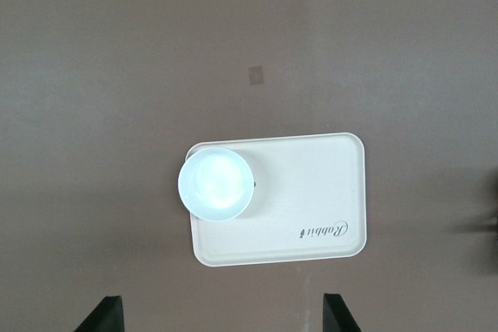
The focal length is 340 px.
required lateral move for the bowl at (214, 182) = Left.
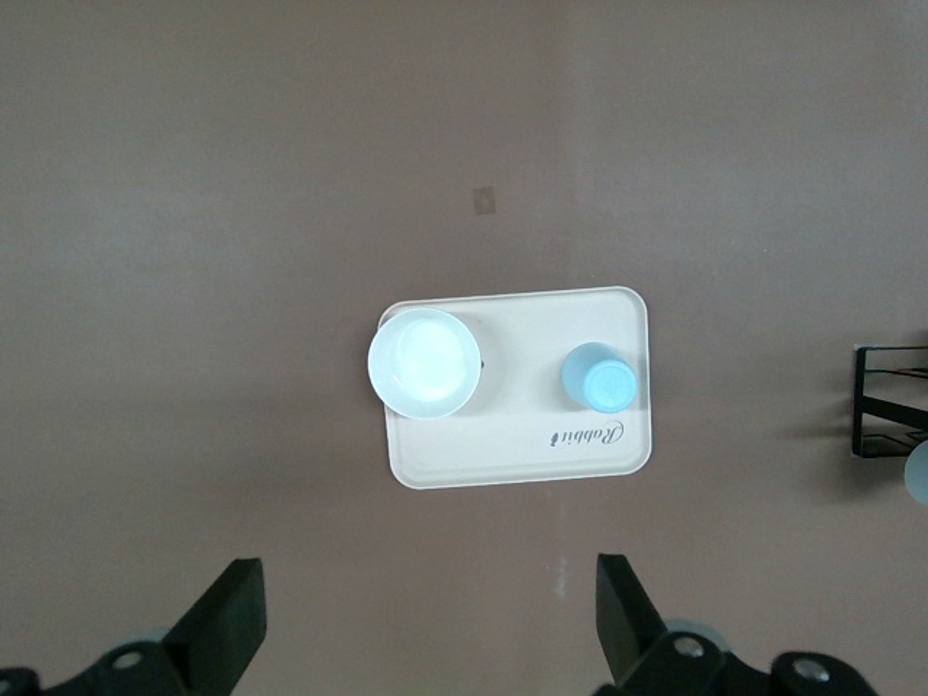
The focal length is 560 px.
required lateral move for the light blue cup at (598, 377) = Right.
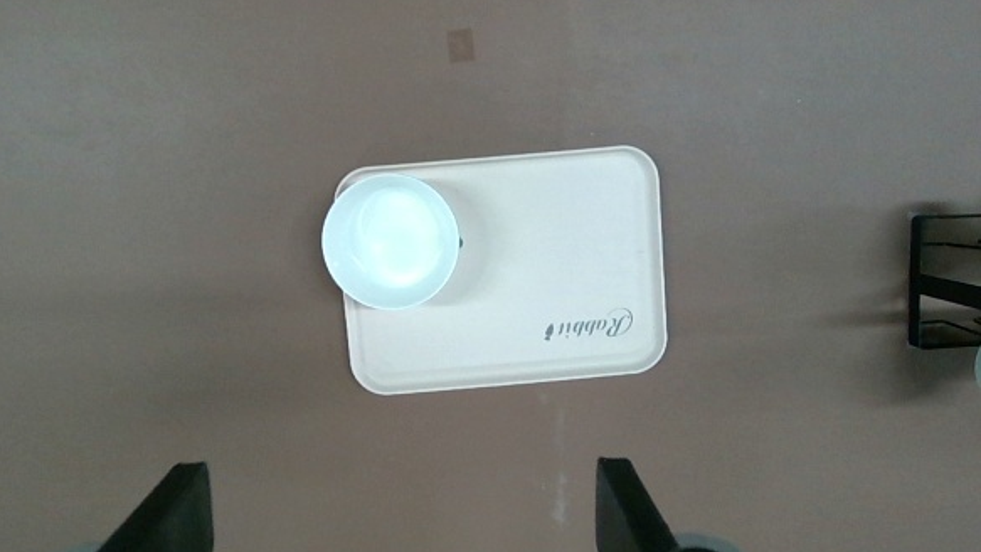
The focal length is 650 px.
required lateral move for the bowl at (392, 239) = Left.
